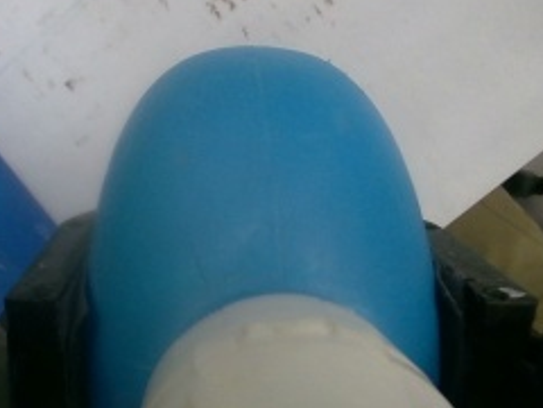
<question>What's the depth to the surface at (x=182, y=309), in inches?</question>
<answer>About 2.8 inches</answer>
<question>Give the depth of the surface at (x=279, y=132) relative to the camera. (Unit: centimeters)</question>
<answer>About 8.6 centimeters</answer>
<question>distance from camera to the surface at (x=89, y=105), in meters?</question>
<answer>About 0.346 meters</answer>
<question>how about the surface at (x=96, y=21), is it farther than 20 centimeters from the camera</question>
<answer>Yes</answer>
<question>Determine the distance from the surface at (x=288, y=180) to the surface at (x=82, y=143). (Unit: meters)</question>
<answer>About 0.305 meters</answer>
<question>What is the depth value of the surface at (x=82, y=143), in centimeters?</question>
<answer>About 34.8 centimeters</answer>
